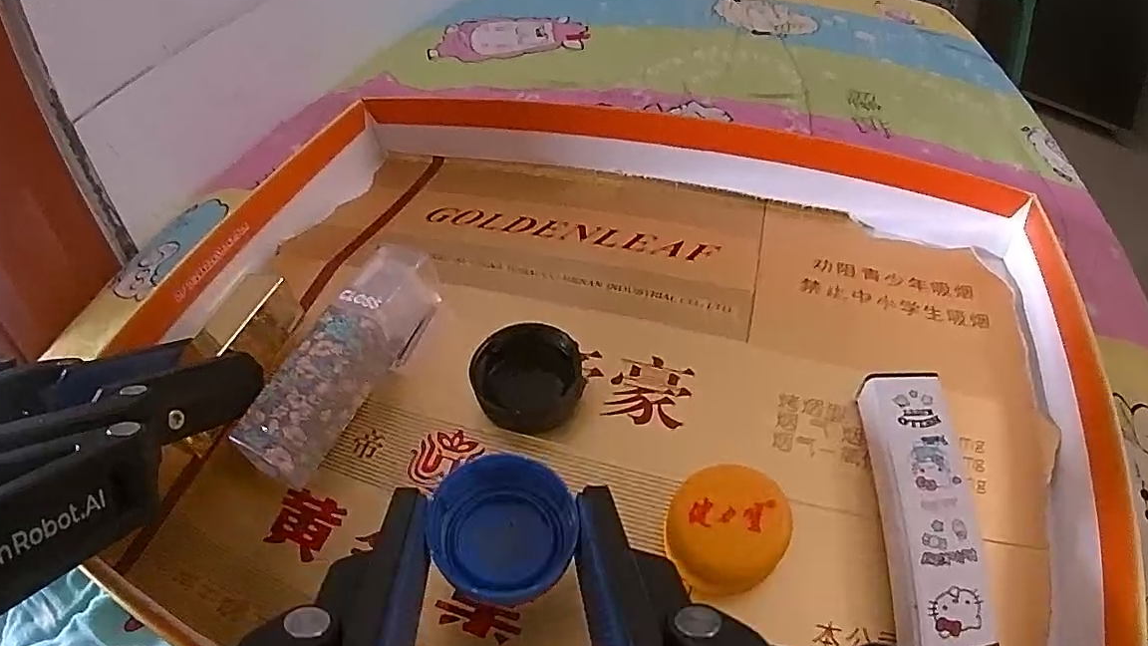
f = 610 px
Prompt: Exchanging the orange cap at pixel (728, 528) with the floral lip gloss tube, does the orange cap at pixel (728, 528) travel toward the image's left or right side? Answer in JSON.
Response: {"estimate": "left"}

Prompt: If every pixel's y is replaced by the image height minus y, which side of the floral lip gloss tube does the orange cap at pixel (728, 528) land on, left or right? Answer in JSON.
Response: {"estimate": "right"}

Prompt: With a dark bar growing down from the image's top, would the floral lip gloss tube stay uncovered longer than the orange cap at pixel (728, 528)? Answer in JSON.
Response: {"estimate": "no"}

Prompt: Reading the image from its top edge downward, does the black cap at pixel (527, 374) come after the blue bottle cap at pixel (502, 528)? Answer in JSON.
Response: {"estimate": "no"}

